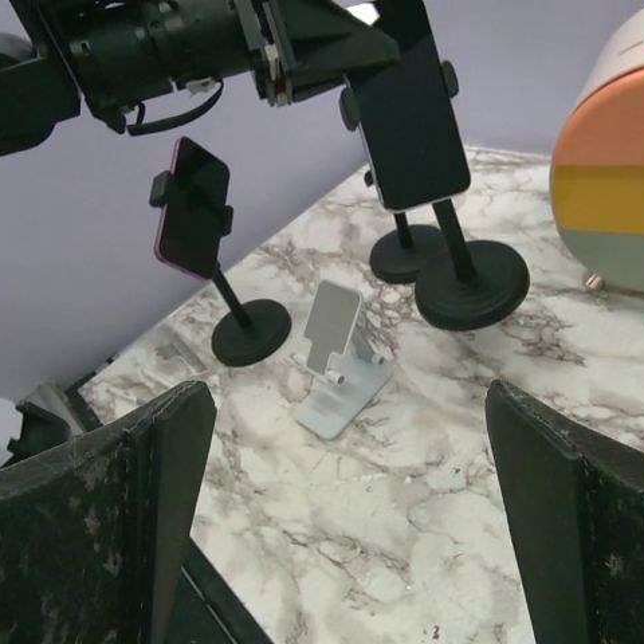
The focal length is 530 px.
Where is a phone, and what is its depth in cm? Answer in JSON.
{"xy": [405, 113], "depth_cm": 37.3}
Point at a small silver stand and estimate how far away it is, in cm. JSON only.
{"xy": [333, 368], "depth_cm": 53.0}
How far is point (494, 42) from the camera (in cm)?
75.2
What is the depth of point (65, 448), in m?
0.095
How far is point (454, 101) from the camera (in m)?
0.878
